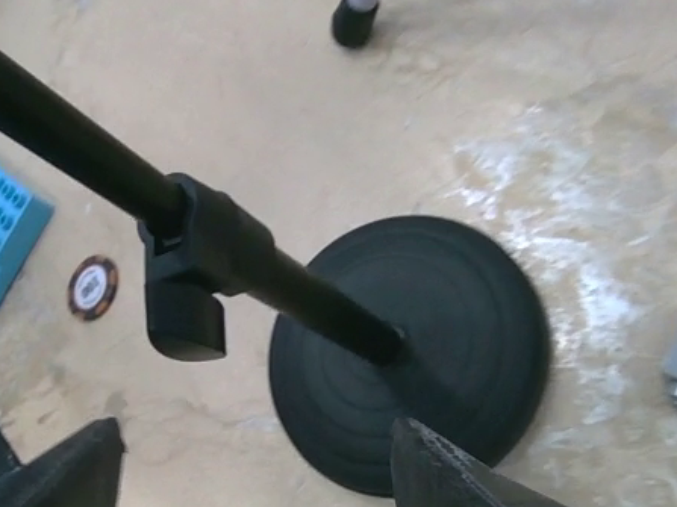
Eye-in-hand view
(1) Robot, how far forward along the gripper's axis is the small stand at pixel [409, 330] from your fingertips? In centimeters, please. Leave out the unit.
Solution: 9.9
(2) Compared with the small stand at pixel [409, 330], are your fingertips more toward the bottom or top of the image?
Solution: bottom
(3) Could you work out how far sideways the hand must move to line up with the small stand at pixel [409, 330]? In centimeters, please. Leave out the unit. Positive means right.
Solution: 6.0
